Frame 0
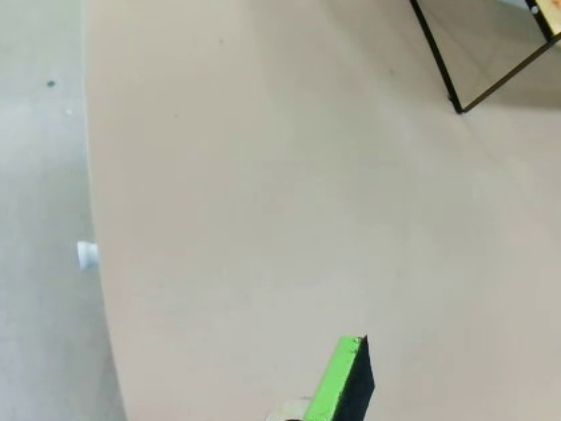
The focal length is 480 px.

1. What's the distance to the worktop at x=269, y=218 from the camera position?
44.2 centimeters.
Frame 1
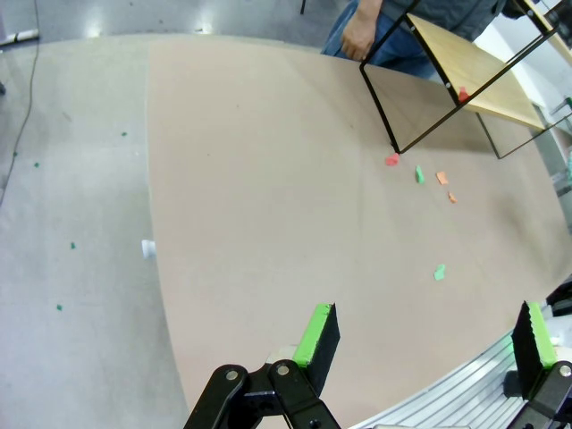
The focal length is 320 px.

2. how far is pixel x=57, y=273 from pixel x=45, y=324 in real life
17.8 centimeters.
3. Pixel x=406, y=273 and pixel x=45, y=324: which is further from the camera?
Pixel x=45, y=324.
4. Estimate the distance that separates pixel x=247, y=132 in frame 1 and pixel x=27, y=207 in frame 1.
92.9 centimeters.
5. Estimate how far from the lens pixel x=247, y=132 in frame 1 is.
47.8 centimeters.
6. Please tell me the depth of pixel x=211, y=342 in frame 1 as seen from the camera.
34.7 centimeters.
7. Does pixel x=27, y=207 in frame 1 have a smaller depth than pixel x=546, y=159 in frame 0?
Nope.
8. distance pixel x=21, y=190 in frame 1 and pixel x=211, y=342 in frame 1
103.7 centimeters.
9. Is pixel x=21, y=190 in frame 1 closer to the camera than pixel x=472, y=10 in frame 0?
Nope.
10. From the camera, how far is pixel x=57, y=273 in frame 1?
85.7 centimeters.
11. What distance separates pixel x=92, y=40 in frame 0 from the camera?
42.6 centimeters.
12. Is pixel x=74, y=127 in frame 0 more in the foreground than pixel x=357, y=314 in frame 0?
Nope.
